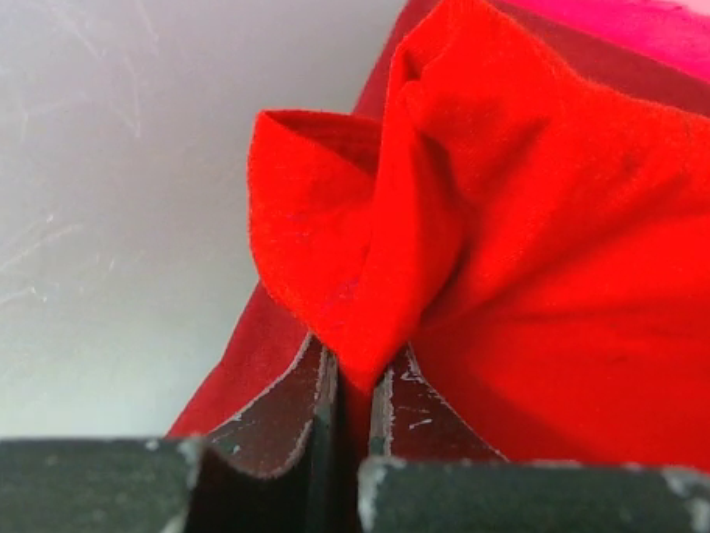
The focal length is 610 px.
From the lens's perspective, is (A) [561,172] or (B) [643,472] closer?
(B) [643,472]

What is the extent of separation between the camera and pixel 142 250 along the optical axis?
0.28 meters

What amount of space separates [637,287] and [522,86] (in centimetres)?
5.9

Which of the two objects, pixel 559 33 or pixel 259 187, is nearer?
pixel 259 187

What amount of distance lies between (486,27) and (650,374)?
0.311ft

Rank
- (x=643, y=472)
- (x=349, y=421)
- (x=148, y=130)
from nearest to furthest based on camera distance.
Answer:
(x=643, y=472) → (x=349, y=421) → (x=148, y=130)

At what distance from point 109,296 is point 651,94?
0.23 m

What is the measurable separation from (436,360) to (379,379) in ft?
0.14

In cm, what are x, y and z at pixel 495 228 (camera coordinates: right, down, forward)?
(3.2, -0.9, 13.7)

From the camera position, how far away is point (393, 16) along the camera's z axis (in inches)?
11.88

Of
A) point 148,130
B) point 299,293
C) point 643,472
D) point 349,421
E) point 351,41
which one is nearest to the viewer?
point 643,472

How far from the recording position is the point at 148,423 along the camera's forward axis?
337 mm

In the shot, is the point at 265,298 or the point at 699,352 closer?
the point at 699,352

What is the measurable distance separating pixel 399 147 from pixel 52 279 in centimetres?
18.2

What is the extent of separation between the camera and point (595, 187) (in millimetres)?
135

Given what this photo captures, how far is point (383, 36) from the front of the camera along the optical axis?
0.30 metres

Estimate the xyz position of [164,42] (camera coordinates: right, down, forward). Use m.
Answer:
(-0.071, -0.083, 0.231)

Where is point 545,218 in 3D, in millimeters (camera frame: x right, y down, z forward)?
(43, -11, 135)

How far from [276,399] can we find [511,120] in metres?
0.08

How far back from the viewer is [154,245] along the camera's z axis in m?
0.28

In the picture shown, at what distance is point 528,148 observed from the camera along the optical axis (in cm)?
13.2

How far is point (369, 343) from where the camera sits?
0.12m

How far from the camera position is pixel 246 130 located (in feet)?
0.91
